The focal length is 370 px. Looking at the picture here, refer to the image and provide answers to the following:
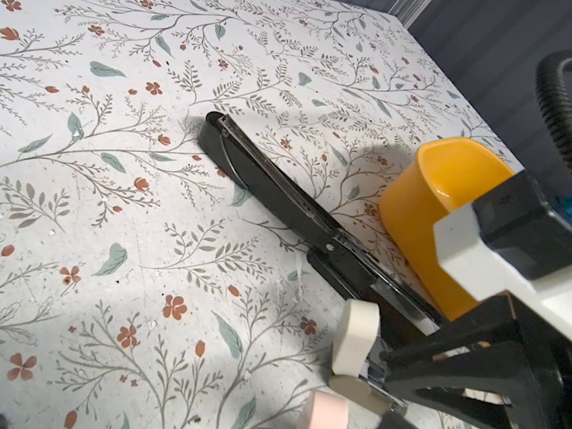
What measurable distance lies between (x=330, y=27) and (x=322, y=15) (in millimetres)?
29

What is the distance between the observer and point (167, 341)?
0.215m

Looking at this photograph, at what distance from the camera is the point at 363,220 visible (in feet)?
1.293

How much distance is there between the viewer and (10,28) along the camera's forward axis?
0.882ft

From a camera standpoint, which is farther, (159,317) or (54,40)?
(54,40)

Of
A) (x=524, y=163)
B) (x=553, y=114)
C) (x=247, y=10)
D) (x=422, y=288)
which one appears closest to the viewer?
(x=553, y=114)

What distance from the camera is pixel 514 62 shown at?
75.8 centimetres

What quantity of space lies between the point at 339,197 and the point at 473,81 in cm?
54.4

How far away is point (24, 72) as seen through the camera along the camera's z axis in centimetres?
25.4

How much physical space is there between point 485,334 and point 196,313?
16.5 cm

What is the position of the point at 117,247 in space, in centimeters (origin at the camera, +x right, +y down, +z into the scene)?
(-11.2, 2.1, 22.7)

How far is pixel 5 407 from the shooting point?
15.0 centimetres

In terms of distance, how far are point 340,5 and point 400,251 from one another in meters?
0.483

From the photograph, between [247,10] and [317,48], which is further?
[317,48]

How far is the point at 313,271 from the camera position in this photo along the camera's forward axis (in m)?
0.318

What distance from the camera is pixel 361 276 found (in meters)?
0.315

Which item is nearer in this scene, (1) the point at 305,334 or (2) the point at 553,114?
(2) the point at 553,114

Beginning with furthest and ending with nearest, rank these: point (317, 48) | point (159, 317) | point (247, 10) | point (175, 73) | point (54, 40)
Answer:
point (317, 48)
point (247, 10)
point (175, 73)
point (54, 40)
point (159, 317)

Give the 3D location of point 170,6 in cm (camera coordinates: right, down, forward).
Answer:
(-13.6, -22.9, 41.7)

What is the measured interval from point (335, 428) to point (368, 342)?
0.208 feet

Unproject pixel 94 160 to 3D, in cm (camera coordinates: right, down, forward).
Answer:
(-14.2, -3.8, 25.1)

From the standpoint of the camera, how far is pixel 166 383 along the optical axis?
203 millimetres

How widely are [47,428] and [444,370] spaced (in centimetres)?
21.7
